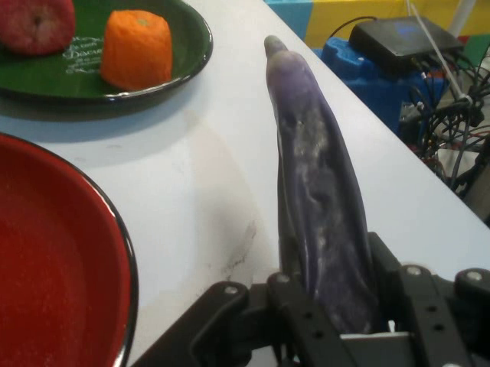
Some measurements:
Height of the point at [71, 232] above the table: 16 mm
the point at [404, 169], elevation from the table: 0 mm
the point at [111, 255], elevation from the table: 31 mm
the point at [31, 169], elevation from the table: 28 mm
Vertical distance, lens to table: 221 mm
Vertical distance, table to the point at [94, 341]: 16 mm
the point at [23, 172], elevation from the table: 25 mm
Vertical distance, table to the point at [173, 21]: 21 mm
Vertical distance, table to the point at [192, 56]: 23 mm
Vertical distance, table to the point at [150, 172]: 0 mm
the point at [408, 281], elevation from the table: 123 mm
